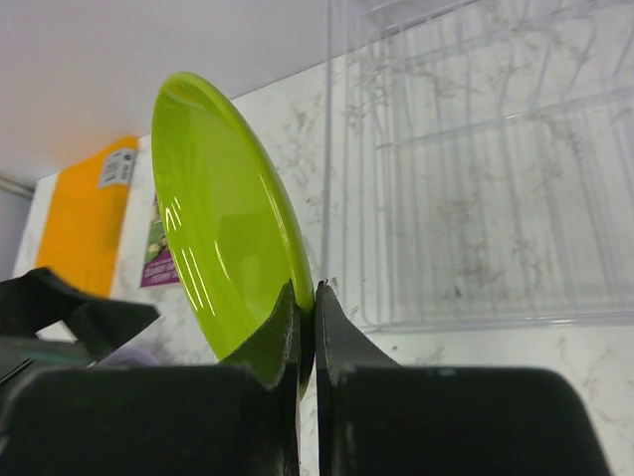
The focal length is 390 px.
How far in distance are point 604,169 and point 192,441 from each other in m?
0.417

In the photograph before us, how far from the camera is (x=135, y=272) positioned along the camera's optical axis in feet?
1.934

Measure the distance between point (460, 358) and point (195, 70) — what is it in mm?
511

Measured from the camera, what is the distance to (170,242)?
0.229 metres

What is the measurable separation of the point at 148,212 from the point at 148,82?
19.8 cm

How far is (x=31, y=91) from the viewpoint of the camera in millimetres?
591

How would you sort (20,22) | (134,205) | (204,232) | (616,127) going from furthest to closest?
(134,205) > (20,22) > (616,127) > (204,232)

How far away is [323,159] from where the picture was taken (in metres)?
0.488

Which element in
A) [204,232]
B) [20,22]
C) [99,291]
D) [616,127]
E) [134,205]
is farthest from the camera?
[134,205]

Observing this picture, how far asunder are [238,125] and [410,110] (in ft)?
1.213

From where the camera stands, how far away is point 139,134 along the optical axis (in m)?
0.696

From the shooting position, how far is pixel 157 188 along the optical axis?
222 millimetres

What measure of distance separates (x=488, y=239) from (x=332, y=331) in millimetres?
316

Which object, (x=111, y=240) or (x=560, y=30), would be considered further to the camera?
(x=111, y=240)

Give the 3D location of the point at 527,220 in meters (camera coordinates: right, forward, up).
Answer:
(0.194, 0.358, 0.016)

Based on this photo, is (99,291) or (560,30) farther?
(99,291)

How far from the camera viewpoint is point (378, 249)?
418 millimetres

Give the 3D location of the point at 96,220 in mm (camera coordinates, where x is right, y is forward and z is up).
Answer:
(-381, 665, 30)

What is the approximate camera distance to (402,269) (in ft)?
1.308

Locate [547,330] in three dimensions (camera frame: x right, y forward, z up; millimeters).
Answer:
(194, 324, -77)

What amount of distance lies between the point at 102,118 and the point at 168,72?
0.586ft

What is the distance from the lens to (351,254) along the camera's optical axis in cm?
43.1

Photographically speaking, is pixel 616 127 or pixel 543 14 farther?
pixel 543 14
